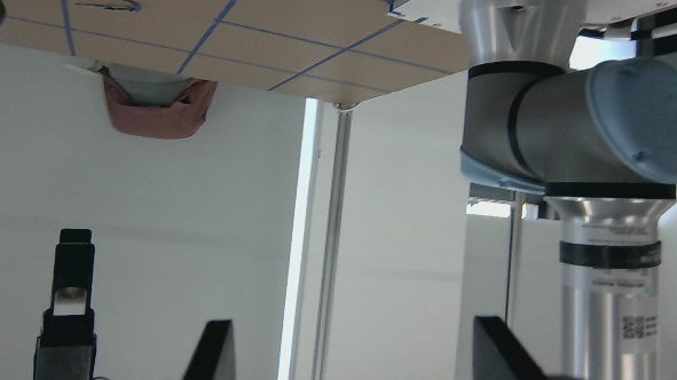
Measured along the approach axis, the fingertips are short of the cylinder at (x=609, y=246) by 32.9 cm.
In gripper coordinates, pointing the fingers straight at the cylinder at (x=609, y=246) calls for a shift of 26.3 cm to the right and 7.0 cm down.
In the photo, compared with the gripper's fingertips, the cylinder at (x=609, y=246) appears higher.
